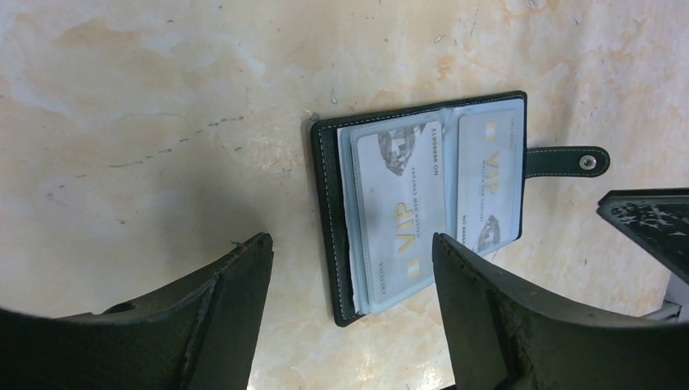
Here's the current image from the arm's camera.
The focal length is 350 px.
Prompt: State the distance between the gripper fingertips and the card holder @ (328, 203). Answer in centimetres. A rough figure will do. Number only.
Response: 2

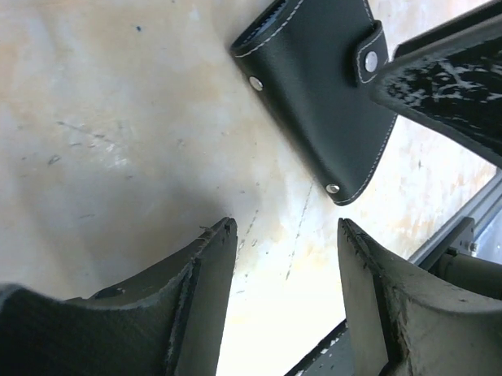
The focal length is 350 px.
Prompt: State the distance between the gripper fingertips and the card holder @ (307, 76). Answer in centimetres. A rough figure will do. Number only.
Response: 6

